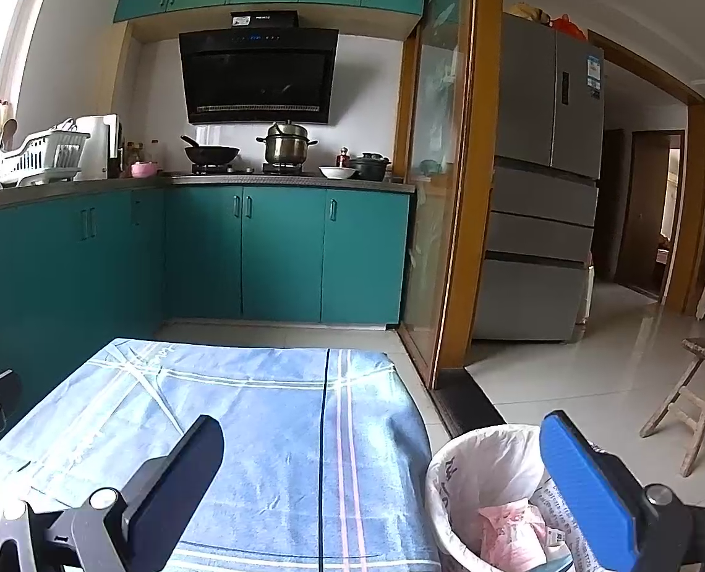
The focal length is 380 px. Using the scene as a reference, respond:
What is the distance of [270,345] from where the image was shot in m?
1.780

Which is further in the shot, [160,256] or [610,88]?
[610,88]

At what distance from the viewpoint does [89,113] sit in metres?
1.622

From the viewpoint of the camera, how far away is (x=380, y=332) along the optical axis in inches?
81.35

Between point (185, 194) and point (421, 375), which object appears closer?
point (421, 375)

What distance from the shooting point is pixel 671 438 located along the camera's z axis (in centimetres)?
104.0

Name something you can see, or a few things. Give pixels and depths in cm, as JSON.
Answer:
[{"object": "grey fridge", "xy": [544, 186], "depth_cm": 174.6}, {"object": "white liner", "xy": [475, 472], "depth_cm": 44.3}, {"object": "blue checked cloth", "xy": [264, 494], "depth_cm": 32.3}]

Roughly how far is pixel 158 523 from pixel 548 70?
221.5cm

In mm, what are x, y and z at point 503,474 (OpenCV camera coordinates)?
(209, 264, 457)

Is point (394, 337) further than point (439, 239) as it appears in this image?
Yes

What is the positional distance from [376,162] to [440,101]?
53.5 cm

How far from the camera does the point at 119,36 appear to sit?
1.574m

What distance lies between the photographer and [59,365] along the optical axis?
2.998 ft

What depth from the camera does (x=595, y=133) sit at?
1.685 metres

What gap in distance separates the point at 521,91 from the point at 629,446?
170.8 cm

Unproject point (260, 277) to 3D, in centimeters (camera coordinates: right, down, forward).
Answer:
(-47.3, -4.9, 192.8)

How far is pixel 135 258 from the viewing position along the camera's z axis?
4.871ft

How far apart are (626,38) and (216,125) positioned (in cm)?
334.3
